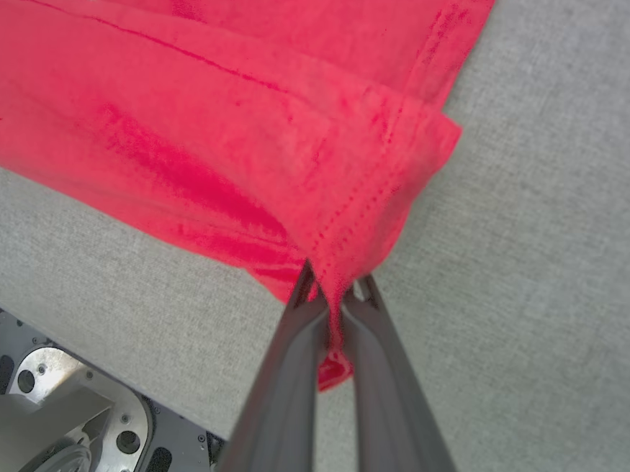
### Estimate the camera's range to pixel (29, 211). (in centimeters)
17.7 centimetres

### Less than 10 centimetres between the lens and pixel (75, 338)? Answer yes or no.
no

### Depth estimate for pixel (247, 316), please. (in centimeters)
15.8 centimetres

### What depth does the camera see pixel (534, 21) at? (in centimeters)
13.1 centimetres

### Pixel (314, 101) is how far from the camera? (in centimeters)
13.5 centimetres

